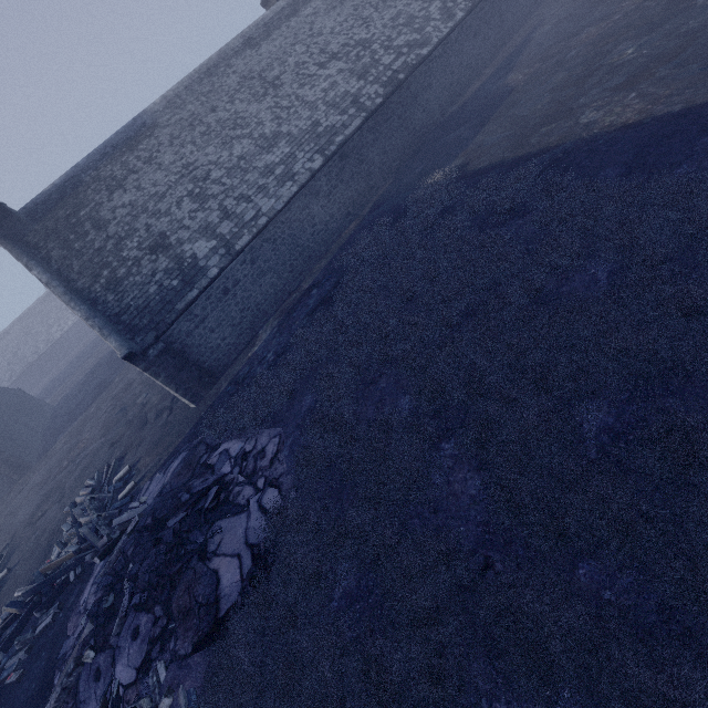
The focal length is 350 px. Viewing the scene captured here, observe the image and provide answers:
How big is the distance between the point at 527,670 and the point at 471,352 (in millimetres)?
4735

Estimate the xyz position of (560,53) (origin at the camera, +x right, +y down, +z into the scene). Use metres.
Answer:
(8.92, -12.98, 15.30)

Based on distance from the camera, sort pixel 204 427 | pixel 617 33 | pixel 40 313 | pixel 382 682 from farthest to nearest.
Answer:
pixel 40 313 → pixel 617 33 → pixel 204 427 → pixel 382 682

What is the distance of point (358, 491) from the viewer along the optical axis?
6852 millimetres

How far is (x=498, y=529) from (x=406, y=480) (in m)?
1.66

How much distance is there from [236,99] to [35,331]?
2589 inches

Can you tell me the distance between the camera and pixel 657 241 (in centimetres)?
625

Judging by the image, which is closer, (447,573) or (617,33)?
(447,573)

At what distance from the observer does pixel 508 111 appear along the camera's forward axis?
48.1 feet

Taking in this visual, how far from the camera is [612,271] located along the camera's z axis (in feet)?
22.0

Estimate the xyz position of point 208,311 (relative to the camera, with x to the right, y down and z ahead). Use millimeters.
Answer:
(-5859, -1715, 14258)

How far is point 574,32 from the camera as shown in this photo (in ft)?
52.1

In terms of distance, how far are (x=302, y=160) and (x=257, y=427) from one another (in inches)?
479

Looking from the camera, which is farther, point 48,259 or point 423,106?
point 423,106

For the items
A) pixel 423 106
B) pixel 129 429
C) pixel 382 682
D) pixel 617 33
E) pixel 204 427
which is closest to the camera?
pixel 382 682

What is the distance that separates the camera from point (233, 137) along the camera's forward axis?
16.3m

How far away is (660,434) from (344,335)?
24.4ft

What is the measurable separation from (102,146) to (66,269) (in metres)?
6.57

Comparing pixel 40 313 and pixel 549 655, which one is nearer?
pixel 549 655

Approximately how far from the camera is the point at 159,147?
16.3m

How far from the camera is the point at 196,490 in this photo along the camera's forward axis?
31.0 feet

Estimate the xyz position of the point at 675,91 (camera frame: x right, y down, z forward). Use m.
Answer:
(8.18, -6.69, 9.01)

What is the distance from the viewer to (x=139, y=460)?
14.2 m
